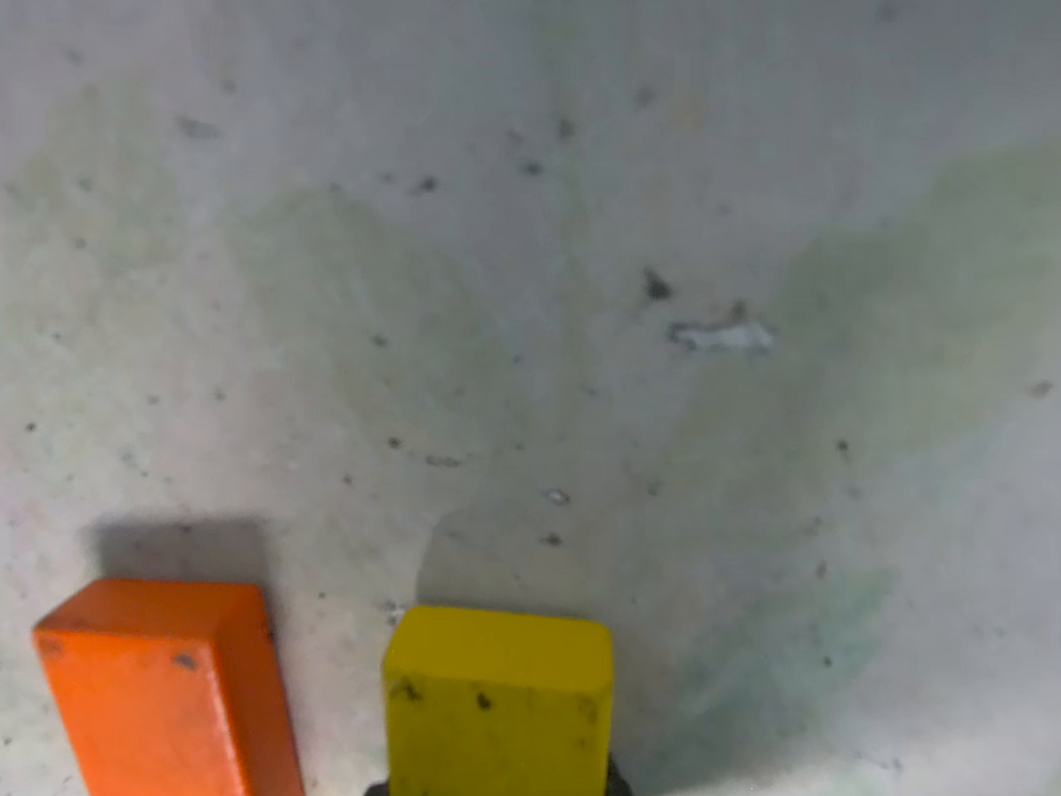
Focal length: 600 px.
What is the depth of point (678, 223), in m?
0.066
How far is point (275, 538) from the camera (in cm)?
9.0
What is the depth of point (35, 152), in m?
0.076
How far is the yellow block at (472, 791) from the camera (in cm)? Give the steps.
Physical size ≈ 2.9 cm
Edges: (390, 791), (604, 791)
Size in the image = 604 - 390 = 214 px
Depth = focal length * physical size / size in the image = 600 * 2.9 / 214 = 8.1 cm
